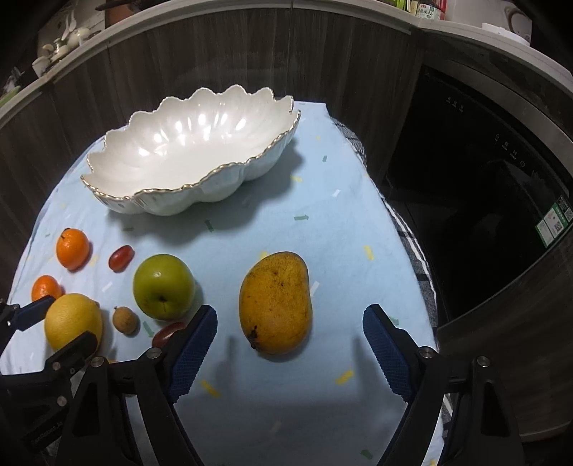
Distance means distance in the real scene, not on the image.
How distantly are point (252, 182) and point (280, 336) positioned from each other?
0.176 m

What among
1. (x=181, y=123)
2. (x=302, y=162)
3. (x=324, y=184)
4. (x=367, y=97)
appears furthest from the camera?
(x=367, y=97)

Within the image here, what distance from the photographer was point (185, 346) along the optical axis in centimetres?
7.5

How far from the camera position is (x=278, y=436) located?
0.338ft

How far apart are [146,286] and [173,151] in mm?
246

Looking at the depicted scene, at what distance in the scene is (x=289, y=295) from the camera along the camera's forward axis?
132 mm

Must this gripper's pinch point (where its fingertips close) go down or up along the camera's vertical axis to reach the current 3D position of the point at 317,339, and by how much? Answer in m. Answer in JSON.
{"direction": "down", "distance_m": 0.029}

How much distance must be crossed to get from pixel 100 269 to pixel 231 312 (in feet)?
0.498

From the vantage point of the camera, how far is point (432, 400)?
44 mm

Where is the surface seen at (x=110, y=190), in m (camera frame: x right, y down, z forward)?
(-0.208, -0.066, 0.188)

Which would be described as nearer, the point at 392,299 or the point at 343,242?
the point at 392,299

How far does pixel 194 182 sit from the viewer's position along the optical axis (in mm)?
232

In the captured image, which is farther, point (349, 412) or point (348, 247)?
point (348, 247)

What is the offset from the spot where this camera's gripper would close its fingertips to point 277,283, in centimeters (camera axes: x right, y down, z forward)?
(-0.9, -1.4, 0.7)

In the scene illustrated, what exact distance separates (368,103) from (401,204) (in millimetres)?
358

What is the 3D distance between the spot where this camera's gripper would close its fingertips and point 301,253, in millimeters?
66

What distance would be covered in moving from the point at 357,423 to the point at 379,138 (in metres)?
0.812

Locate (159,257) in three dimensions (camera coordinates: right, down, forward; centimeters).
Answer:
(-8.9, 0.7, 13.3)

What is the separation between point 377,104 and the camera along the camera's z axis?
0.570m

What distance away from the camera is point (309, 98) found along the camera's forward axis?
1.860ft

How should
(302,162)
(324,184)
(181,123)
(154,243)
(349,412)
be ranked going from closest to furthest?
1. (349,412)
2. (154,243)
3. (324,184)
4. (302,162)
5. (181,123)

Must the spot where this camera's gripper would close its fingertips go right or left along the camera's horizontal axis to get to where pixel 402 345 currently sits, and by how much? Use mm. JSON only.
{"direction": "right", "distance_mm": 44}

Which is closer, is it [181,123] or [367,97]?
[181,123]

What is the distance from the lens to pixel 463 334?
365 mm

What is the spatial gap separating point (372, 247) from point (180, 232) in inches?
7.13

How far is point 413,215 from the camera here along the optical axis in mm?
614

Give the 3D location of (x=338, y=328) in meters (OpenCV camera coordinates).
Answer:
(0.035, 0.059, 0.150)
